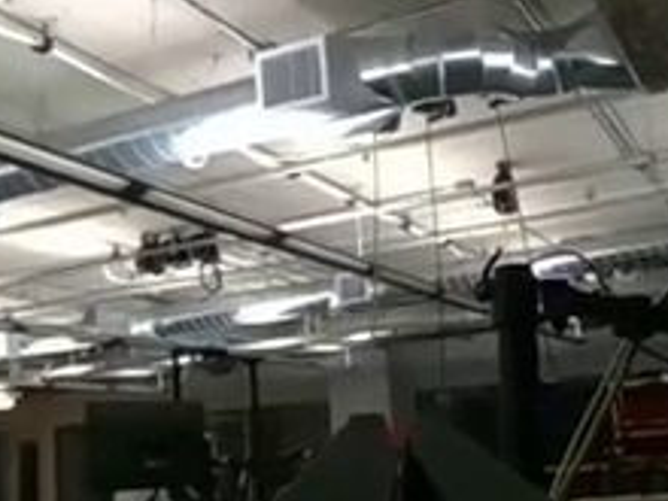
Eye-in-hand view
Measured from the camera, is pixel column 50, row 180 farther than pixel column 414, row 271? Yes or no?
No
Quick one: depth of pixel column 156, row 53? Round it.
Approx. 12 ft
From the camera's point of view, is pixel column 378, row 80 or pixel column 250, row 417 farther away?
Pixel column 250, row 417
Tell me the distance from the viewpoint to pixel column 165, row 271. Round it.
Approx. 16 ft
